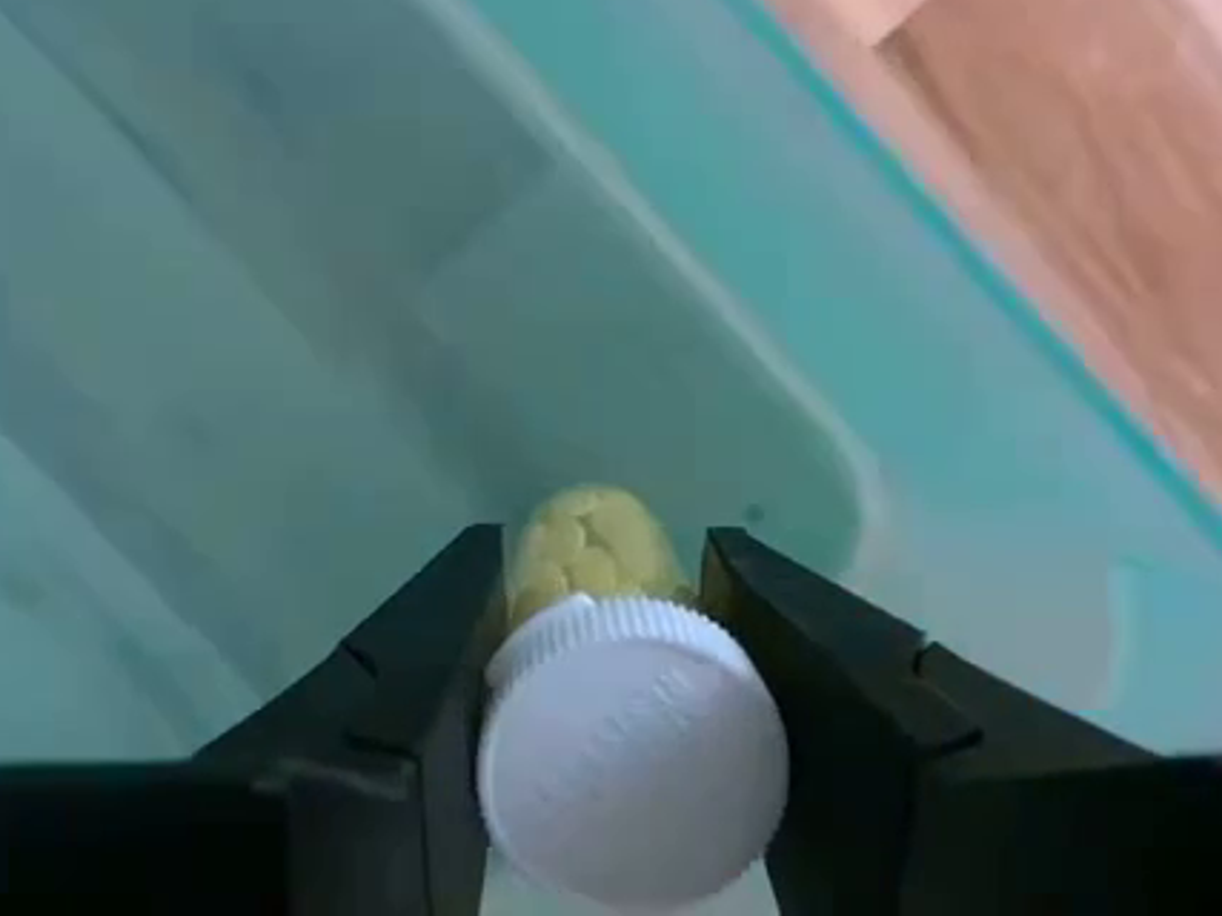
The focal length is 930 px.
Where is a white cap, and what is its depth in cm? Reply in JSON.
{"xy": [636, 734], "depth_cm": 7.6}
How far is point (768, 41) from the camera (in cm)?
13.5
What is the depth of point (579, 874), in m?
0.08
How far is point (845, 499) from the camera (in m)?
0.14
